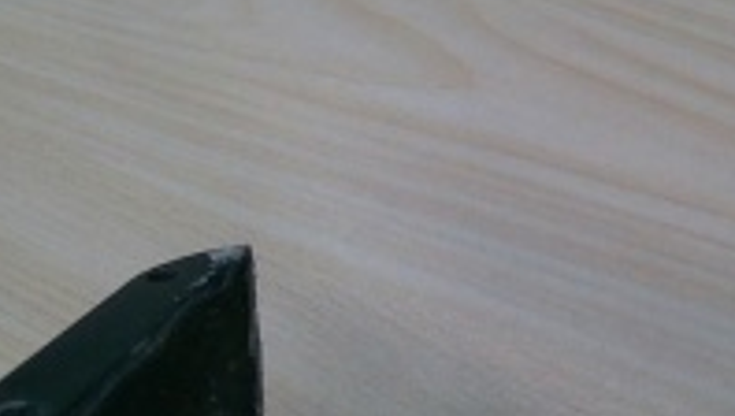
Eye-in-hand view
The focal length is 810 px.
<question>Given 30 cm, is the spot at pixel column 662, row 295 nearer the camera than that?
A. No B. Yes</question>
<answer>B. Yes</answer>
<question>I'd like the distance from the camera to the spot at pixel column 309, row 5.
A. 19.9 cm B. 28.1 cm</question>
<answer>A. 19.9 cm</answer>
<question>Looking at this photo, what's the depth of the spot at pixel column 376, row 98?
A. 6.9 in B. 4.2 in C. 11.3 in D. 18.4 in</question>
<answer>A. 6.9 in</answer>
